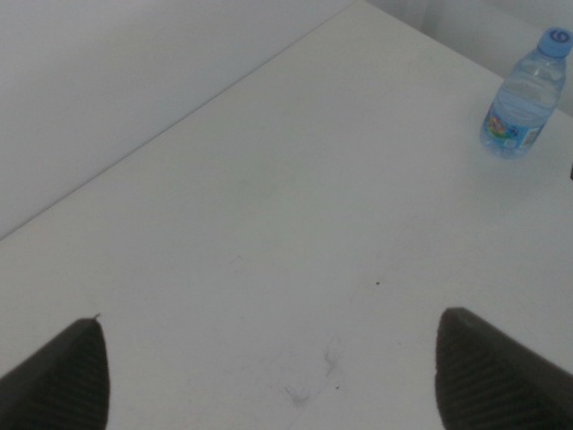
**Estimate the distance between the camera and the bottle. Answer in mm. Reply in plain English. (Use None if it's out of view.)**
Approximately 585 mm.

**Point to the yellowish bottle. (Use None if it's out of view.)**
None

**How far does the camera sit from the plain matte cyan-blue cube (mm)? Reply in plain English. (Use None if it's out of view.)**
None

**Please give distance of pixel [140, 341] from pixel [91, 71]. Answer in mm. Reply in plain English.**
The distance is about 293 mm.

**What's the depth to pixel [486, 231] (mm)? Reply in plain English.**
Roughly 630 mm from the viewpoint.

